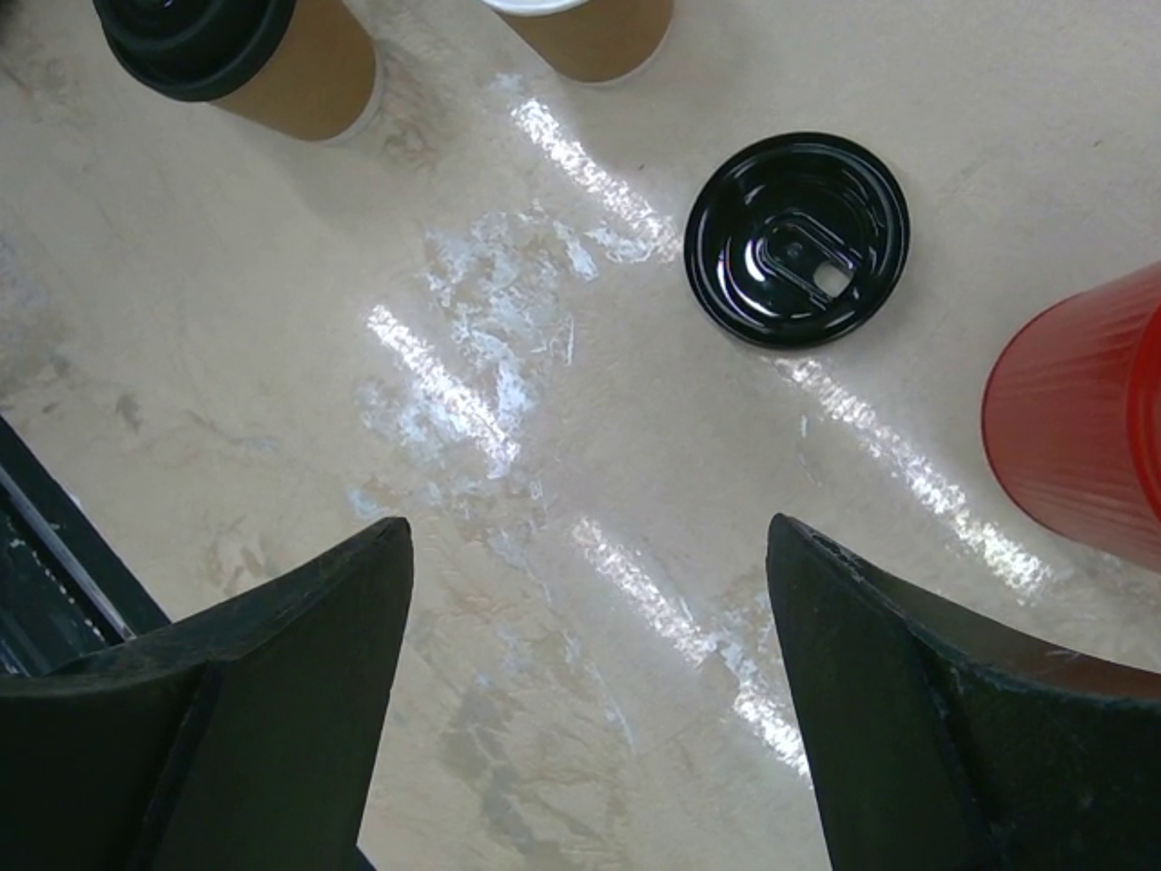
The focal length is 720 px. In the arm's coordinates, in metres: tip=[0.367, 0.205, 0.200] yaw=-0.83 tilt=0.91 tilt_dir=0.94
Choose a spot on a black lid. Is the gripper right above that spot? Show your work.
Black lid: at (195, 49)
Where the gripper would land: (692, 489)
Offset right in the picture ≈ -0.175 m
Offset up in the picture ≈ 0.170 m
Picture right, in the arm's axes = (cos(yaw), sin(yaw)) = (cos(-0.83), sin(-0.83)) = (0.675, -0.738)
Picture up, in the arm's axes = (-sin(yaw), cos(yaw)) = (0.738, 0.675)
Move = offset right × picture right + offset up × picture up = -0.175 × (0.675, -0.738) + 0.170 × (0.738, 0.675) = (0.007, 0.244) m
New position = tip + move = (0.367, 0.205) + (0.007, 0.244) = (0.374, 0.449) m
Distance to move = √(0.007² + 0.244²) = 0.244 m
Lined up (within 0.02 m)? 0.244 ≥ 0.02, so no
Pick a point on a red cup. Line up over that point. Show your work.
Red cup: at (1074, 385)
Where the gripper would land: (692, 489)
Offset right in the picture ≈ 0.122 m
Offset up in the picture ≈ 0.036 m
Picture right, in the arm's axes = (cos(yaw), sin(yaw)) = (cos(-0.83), sin(-0.83)) = (0.675, -0.738)
Picture up, in the arm's axes = (-sin(yaw), cos(yaw)) = (0.738, 0.675)
Move = offset right × picture right + offset up × picture up = 0.122 × (0.675, -0.738) + 0.036 × (0.738, 0.675) = (0.109, -0.066) m
New position = tip + move = (0.367, 0.205) + (0.109, -0.066) = (0.476, 0.139) m
Distance to move = √(0.109² + (-0.066)²) = 0.127 m
Lined up to begin with (within 0.02 m)? 0.127 ≥ 0.02, so no
